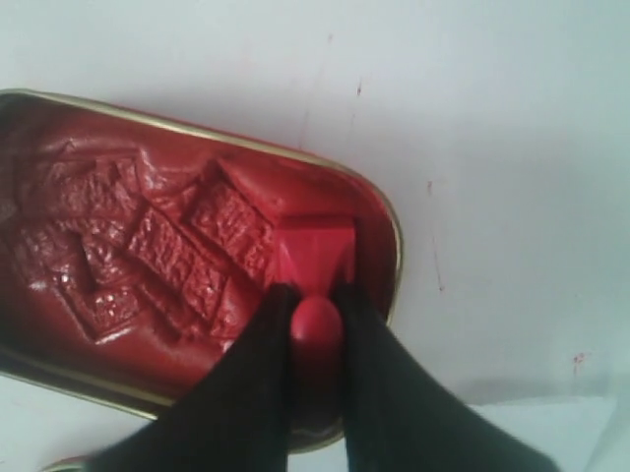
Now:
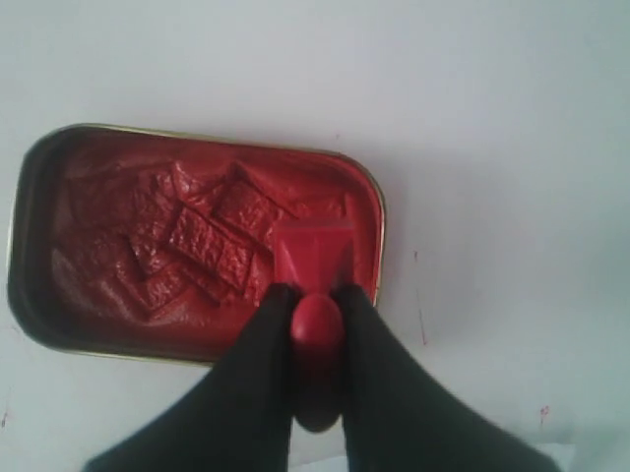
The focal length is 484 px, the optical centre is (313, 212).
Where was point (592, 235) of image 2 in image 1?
out of view
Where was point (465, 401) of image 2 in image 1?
[487, 352]
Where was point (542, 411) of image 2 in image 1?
[576, 359]
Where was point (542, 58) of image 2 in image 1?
out of view
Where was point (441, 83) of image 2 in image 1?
out of view
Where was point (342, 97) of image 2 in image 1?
out of view
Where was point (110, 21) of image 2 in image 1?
out of view
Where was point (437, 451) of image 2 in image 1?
on the gripper
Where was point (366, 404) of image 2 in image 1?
on the gripper
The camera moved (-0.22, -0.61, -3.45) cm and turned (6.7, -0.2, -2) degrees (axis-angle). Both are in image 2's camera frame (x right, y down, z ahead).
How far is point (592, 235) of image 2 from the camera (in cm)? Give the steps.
Same point in image 1: out of view, so can't triangulate
Depth ≈ 19.9 cm
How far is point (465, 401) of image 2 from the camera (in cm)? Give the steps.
Same point in image 1: (487, 352)
Lens distortion: small
Without the rotation = (487, 352) rotated by (-6.7, 0.2, 2) degrees = (490, 422)
Parallax in x = 490 − 465 = 25 px
Pixels from centre = 490 − 313 = 177 px
Depth = (focal length × move right − pixels from centre × move ahead) / parallax = (484 × (-0.22) − 177 × (-3.45)) / 25 = (-106.48 − (-610.65)) / 25 = 504.17 / 25 = 20.2 cm
